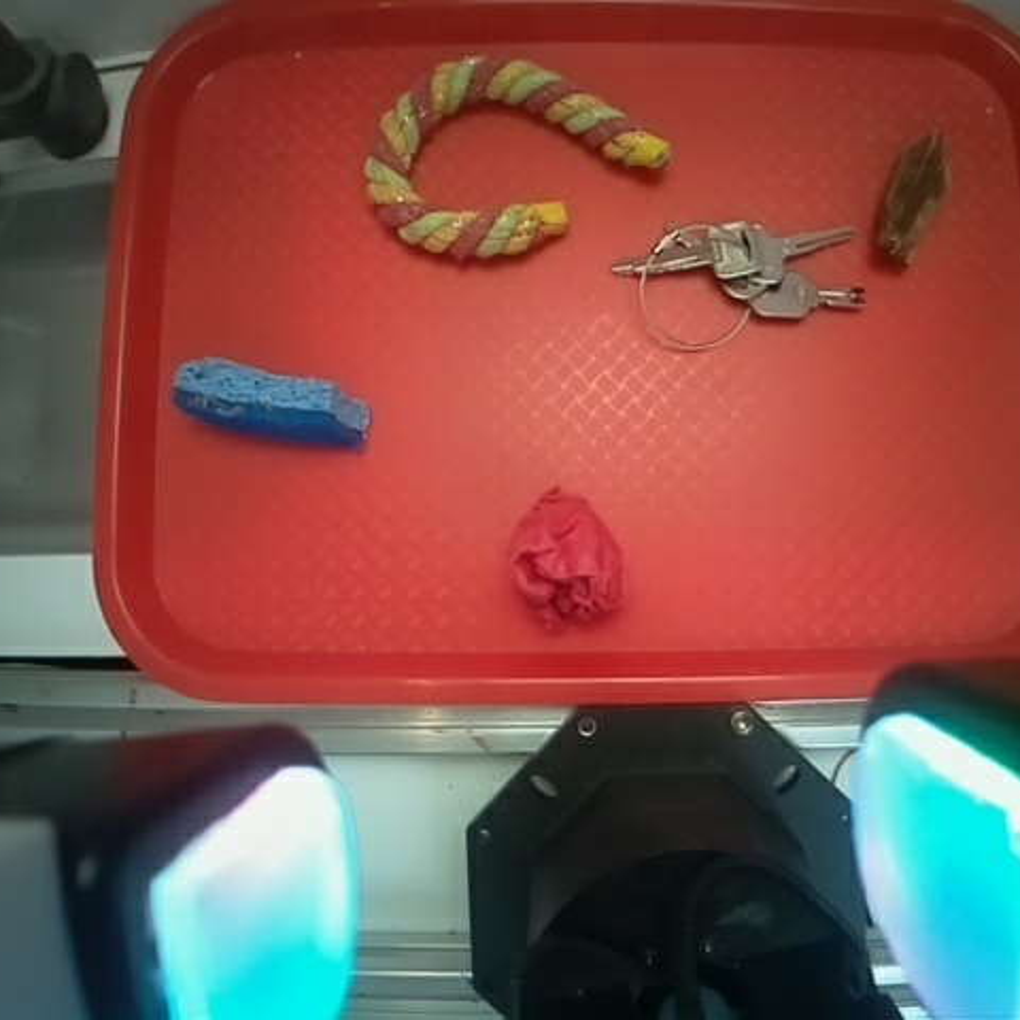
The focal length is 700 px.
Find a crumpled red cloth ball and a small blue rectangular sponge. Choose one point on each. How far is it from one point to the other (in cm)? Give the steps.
Crumpled red cloth ball: at (568, 557), depth ≈ 24.0 cm
Small blue rectangular sponge: at (270, 402), depth ≈ 25.4 cm
Offset across the image ≈ 12.4 cm
Depth offset = 25.4 − 24.0 = 1.4 cm
Distance = √(offset across the image² + depth offset²) = √(12.4² + 1.4²) = 12.5 cm
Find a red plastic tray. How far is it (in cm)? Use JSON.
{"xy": [606, 676], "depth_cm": 26.9}
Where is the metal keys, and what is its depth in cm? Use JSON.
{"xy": [742, 264], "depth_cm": 28.4}
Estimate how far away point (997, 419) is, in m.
0.289
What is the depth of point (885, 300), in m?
0.290
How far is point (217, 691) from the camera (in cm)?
26.5
